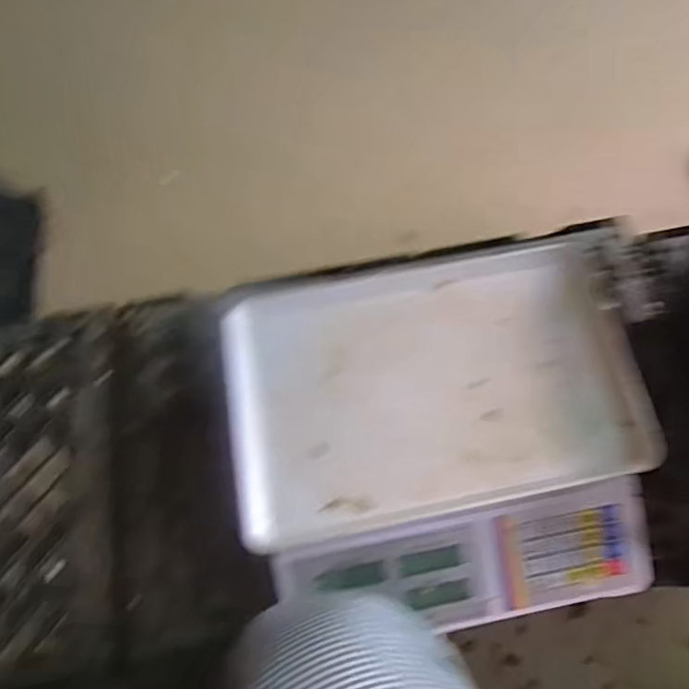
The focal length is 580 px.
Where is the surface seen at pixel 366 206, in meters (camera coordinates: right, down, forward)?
(0.041, -0.192, 0.888)

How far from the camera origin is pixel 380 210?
0.905m

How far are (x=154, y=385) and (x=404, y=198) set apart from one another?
0.479 metres

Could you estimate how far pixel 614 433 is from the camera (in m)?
0.447

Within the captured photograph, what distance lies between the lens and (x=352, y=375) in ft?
1.679

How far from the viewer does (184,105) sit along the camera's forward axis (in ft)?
3.591

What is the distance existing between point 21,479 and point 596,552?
548mm

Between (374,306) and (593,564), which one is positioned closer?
(593,564)

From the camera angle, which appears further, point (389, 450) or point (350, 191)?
point (350, 191)

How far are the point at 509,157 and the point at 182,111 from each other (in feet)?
1.796

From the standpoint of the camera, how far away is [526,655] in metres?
0.640

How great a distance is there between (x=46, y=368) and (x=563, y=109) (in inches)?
39.36

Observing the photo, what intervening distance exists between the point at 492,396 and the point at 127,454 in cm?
36.3

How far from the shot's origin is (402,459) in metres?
0.473

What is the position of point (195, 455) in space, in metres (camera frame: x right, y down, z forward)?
(-0.141, 0.112, 0.596)

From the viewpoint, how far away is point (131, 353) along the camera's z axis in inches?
25.95

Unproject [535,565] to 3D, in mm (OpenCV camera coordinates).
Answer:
(165, 190, 462)

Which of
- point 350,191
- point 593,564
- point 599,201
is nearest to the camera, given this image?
point 593,564

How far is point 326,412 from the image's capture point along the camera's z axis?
1.633 ft

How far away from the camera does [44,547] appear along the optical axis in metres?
0.573

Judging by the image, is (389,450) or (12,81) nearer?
(389,450)

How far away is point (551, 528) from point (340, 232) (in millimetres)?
542

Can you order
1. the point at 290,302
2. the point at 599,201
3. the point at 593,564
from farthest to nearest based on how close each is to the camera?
the point at 599,201 > the point at 290,302 > the point at 593,564
